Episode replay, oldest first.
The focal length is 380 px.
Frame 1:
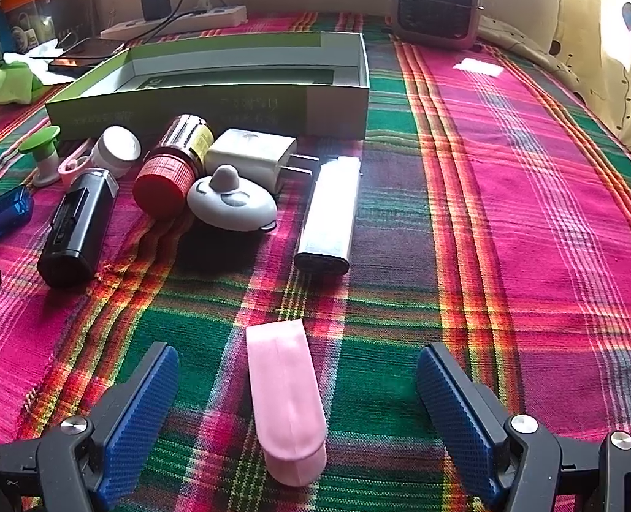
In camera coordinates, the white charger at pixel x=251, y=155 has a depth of 7.2 inches.
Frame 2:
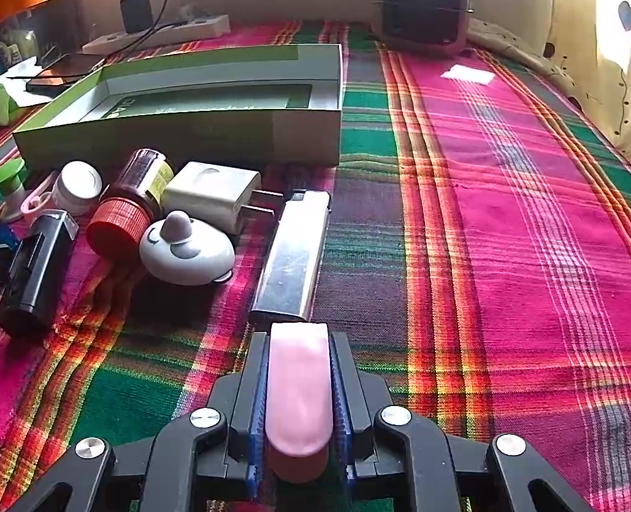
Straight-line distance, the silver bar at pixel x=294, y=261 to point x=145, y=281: 2.7 inches.
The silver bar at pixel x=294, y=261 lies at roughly 6.0 inches from the camera.
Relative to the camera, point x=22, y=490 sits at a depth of 3.3 inches.
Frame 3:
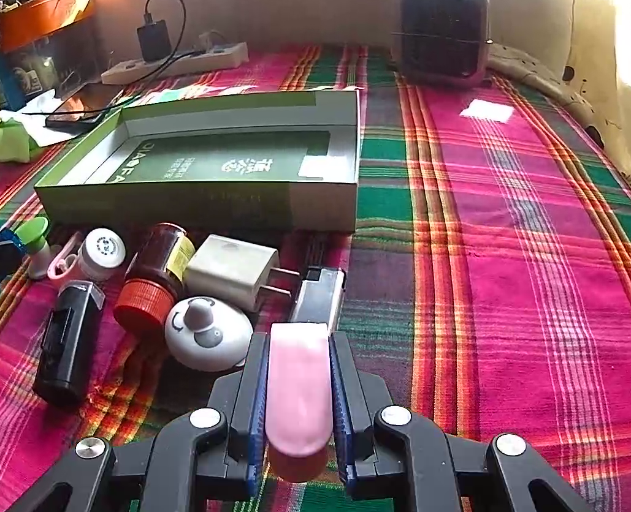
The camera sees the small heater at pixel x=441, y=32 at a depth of 14.6 inches.
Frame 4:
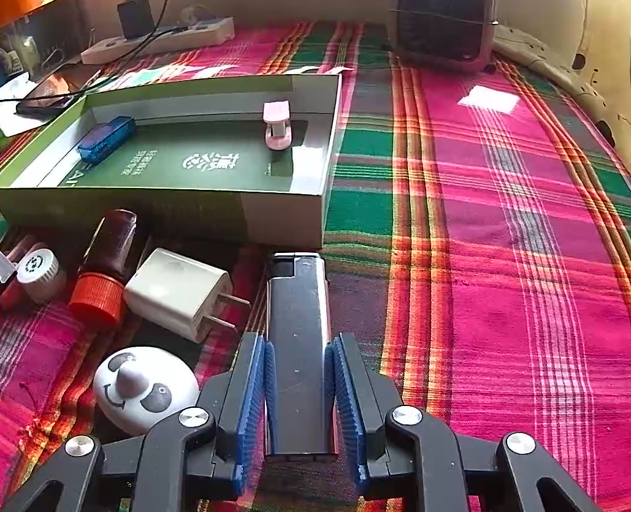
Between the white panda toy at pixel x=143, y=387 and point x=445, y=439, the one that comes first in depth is point x=445, y=439.
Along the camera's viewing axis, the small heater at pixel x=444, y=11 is 12.6 inches out.
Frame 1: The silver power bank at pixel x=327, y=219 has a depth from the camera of 6.5 inches.
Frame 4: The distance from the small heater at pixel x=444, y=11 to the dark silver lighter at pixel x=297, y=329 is 14.7 inches.
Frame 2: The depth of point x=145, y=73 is 12.3 inches.
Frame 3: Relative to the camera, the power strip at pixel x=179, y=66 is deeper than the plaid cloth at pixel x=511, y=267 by 12.5 inches.
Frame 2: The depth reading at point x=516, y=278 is 6.1 inches.
